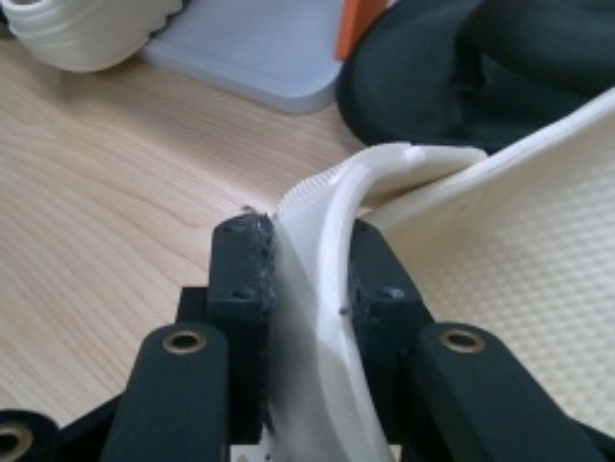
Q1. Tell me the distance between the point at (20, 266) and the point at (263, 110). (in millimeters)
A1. 156

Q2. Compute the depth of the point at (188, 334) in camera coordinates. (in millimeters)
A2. 70

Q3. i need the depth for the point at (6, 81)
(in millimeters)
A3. 356

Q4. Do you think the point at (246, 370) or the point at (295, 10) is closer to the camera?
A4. point at (246, 370)

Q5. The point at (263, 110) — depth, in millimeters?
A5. 280

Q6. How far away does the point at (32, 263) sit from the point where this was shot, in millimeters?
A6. 270

